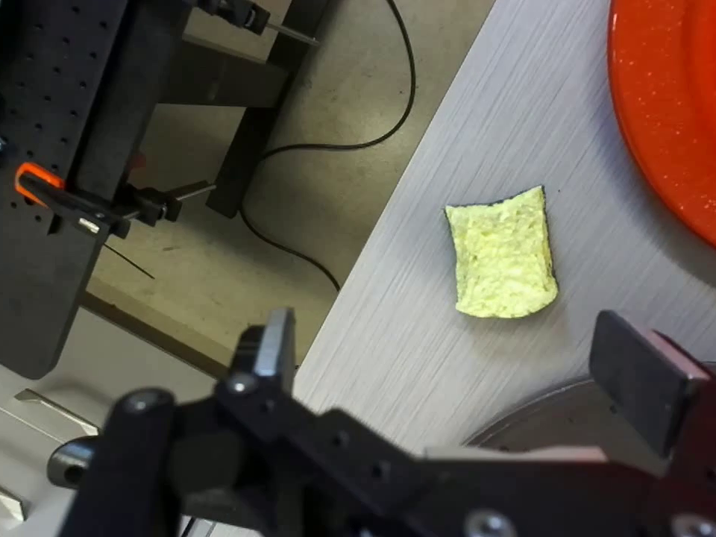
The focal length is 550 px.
(1) What's nearer the camera in this picture, point <635, 33> or point <366, 195>?
Solution: Point <635, 33>
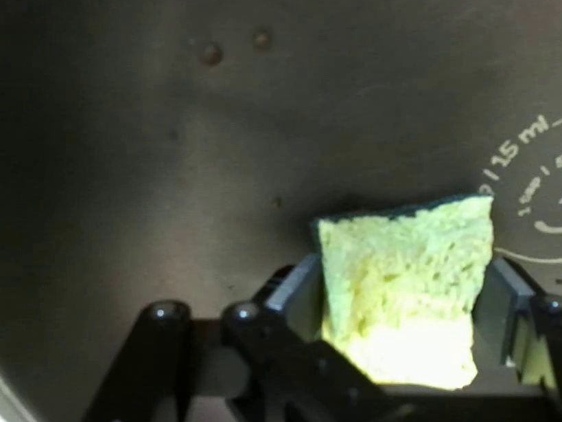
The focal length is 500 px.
(2) What's nearer the camera in this picture, point <533, 172> or point <107, 78>?
Solution: Point <107, 78>
